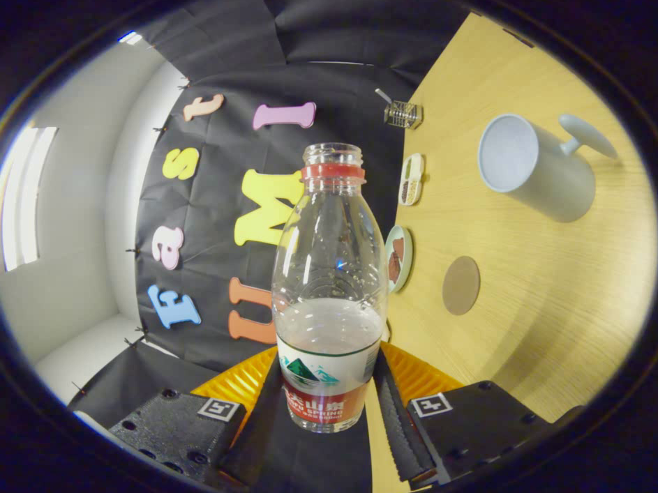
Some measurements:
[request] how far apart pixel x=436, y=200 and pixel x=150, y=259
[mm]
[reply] ~1412 millimetres
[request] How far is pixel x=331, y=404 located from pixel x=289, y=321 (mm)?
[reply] ~63 millimetres
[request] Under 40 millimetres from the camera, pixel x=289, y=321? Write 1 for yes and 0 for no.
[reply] 0
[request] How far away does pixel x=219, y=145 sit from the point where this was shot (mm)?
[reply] ~910 millimetres
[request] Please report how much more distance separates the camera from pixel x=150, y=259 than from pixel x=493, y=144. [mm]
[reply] ~863 millimetres
